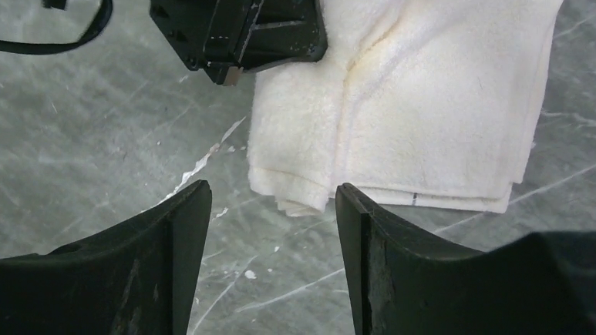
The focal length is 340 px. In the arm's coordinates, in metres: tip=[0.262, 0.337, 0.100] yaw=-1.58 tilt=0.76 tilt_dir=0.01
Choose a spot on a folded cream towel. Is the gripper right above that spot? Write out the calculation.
Folded cream towel: at (424, 104)
Going straight down, the gripper lands at: (278, 167)
Error right in the picture ≈ 0.098 m
Error up in the picture ≈ 0.040 m
Picture right, in the arm's axes = (cos(yaw), sin(yaw)) = (cos(-1.58), sin(-1.58)) = (-0.009, -1.000)
Picture up, in the arm's axes = (-sin(yaw), cos(yaw)) = (1.000, -0.009)
Move = error right × picture right + error up × picture up = 0.098 × (-0.009, -1.000) + 0.040 × (1.000, -0.009) = (0.039, -0.098) m
Target = tip + move = (0.262, 0.337) + (0.039, -0.098) = (0.301, 0.239) m
Distance to move = √(0.039² + (-0.098)²) = 0.105 m
Lined up (within 0.02 m)? 0.105 ≥ 0.02, so no
